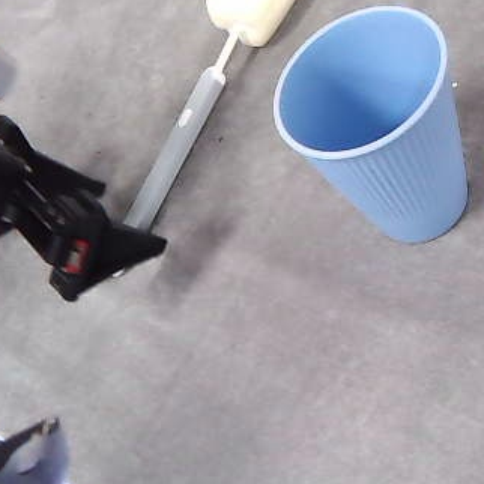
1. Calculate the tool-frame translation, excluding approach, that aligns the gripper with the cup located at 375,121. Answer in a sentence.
Aligning the claw with the cup located at 375,121 in gripper coordinates takes 0.039 meters to the right and 0.032 meters up.
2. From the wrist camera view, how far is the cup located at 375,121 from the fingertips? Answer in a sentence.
The gap between the jaw tips and the cup located at 375,121 is about 0.276 meters.
